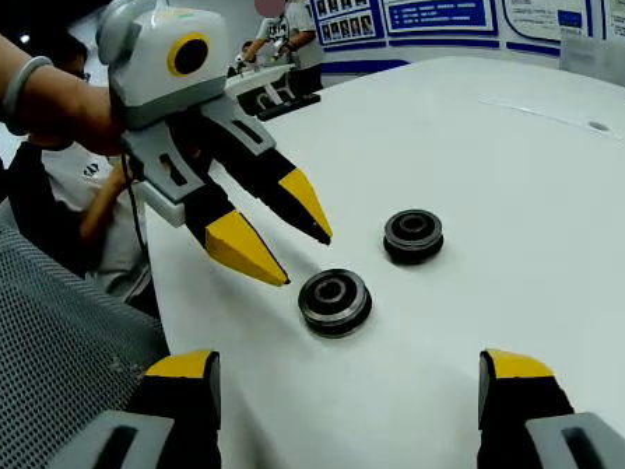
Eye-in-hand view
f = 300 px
Looking at this photo, is the spot at pixel [487, 363] or the spot at pixel [336, 403] farther from where the picture was taken?
the spot at pixel [336, 403]
The spot at pixel [533, 62]: how much farther than the spot at pixel [443, 231]?
around 1173 mm
Between the spot at pixel [238, 21] and the spot at pixel [587, 332], what's closest to the camera?
the spot at pixel [587, 332]
